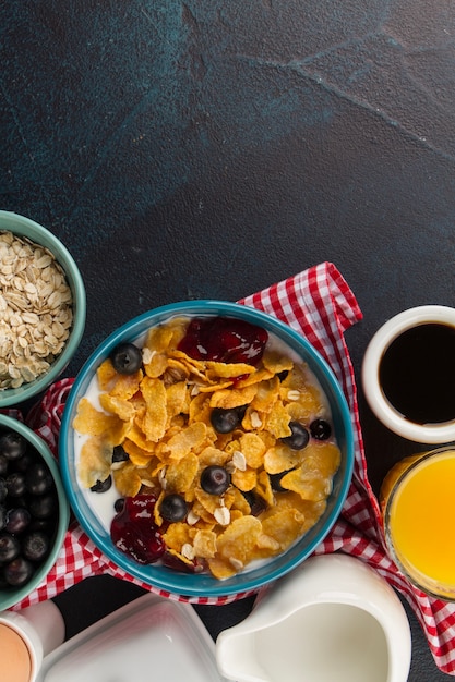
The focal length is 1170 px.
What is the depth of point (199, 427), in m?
0.637
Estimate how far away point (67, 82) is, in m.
0.723
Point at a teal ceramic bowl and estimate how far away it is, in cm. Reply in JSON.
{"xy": [203, 580], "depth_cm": 64.4}
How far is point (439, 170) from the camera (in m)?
0.723
